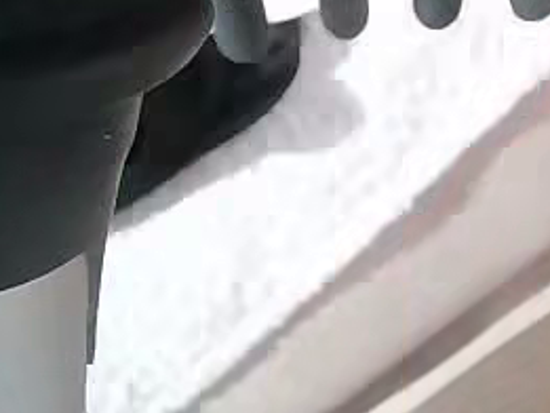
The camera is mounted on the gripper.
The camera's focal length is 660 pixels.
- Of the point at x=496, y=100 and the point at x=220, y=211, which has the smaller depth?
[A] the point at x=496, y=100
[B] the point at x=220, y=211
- [A]
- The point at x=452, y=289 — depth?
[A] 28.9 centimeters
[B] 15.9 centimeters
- [A]
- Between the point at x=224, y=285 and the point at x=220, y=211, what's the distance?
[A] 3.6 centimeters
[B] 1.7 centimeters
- [A]
